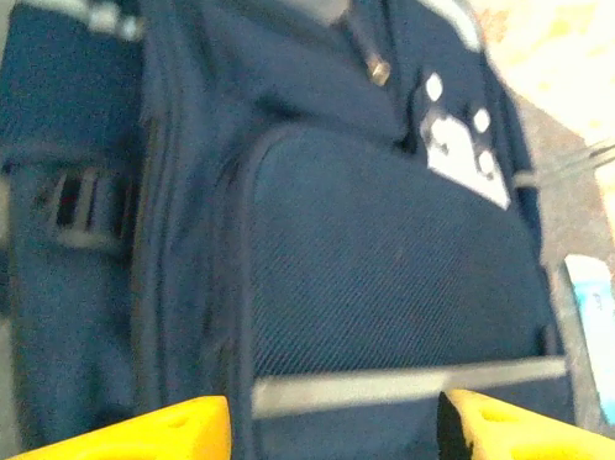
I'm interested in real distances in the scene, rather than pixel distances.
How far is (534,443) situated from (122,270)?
0.538 ft

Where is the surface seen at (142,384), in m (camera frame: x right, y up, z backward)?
(-0.053, -0.049, -0.156)

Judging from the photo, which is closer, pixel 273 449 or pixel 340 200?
pixel 273 449

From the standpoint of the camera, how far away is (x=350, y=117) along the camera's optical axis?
0.233 metres

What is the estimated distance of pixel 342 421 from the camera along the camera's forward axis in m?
0.163

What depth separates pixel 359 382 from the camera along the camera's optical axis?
0.172 m

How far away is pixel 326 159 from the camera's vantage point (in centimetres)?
20.3

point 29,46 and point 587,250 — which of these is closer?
point 29,46

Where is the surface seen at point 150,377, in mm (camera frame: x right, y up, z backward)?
(-50, -47, -156)

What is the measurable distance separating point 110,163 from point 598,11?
547 millimetres

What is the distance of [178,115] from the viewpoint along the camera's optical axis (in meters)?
0.178

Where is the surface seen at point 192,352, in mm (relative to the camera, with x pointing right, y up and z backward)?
(-38, -40, -161)

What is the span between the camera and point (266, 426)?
14.8 cm

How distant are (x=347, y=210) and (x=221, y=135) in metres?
0.059

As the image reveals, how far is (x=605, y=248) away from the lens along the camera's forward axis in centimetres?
62.5

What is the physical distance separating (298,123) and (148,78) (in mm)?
59

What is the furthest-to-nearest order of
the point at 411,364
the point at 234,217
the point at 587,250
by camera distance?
the point at 587,250
the point at 411,364
the point at 234,217

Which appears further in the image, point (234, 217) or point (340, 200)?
point (340, 200)

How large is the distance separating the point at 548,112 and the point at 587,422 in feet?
1.381

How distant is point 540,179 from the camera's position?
1.860 feet

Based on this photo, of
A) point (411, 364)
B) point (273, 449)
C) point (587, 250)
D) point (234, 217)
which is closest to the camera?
point (273, 449)

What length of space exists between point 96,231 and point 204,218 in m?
0.048

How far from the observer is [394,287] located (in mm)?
205
